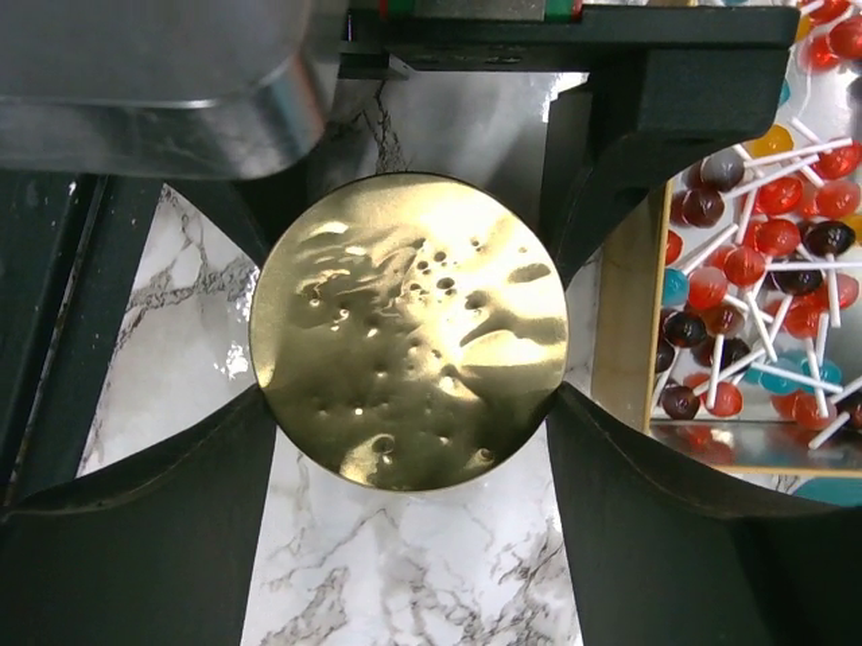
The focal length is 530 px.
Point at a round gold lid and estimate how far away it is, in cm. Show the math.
Location: (411, 329)
Edge pixels: (251, 332), (567, 332)
Size in pixels = 567 - 251 = 316 px
Real size ≈ 8.0 cm
Depth = focal length · real size / size in pixels = 530 · 8.0 / 316 = 13.4 cm
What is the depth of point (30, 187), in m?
0.19
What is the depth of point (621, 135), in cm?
8.9
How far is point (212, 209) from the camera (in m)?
0.14
